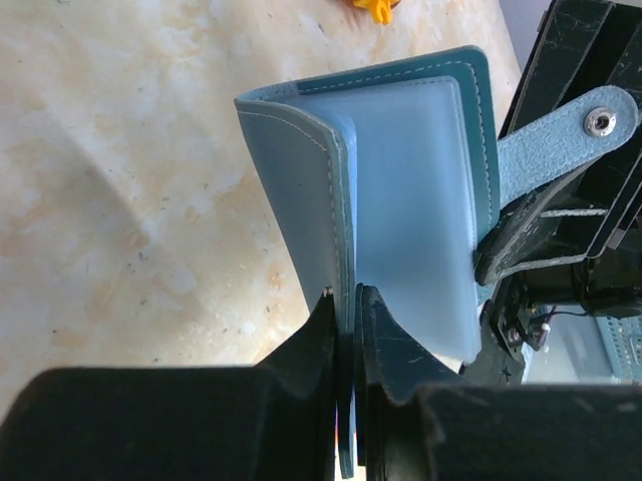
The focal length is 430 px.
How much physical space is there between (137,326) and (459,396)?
0.590 ft

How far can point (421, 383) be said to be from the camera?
0.074 metres

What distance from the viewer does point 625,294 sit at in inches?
15.44

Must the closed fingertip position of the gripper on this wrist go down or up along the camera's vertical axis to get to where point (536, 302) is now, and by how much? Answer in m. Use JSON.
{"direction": "down", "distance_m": 0.051}

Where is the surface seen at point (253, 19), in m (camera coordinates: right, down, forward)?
(-0.038, -0.125, 0.248)

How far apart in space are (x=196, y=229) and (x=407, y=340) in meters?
0.141

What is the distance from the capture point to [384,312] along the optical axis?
0.392 feet

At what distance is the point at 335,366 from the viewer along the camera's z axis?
9.9 centimetres

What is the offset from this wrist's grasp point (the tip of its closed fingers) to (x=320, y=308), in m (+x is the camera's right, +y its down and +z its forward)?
(-0.011, -0.001, -0.028)

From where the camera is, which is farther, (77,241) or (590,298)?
(590,298)

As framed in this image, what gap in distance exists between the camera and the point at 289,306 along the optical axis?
250mm

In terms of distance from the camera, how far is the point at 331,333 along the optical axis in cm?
10.3

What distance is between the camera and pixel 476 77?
0.112 metres

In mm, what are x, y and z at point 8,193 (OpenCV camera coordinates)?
(-110, -17, 161)

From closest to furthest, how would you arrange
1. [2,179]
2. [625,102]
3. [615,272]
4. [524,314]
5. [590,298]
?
[625,102] → [2,179] → [615,272] → [590,298] → [524,314]

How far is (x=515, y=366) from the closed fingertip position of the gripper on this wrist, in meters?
0.392

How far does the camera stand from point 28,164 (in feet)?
0.544

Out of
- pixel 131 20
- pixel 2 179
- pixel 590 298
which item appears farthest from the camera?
pixel 590 298

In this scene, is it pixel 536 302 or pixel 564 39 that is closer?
pixel 564 39

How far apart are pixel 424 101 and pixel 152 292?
142 mm

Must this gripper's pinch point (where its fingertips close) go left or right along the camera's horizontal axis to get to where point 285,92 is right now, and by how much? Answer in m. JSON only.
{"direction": "left", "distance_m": 0.022}

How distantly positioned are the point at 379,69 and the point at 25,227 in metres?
0.138

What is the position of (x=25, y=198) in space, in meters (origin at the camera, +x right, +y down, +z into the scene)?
(-0.107, -0.015, 0.164)

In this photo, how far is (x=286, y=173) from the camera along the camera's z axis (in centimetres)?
12.2

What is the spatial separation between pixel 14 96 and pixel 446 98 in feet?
0.506
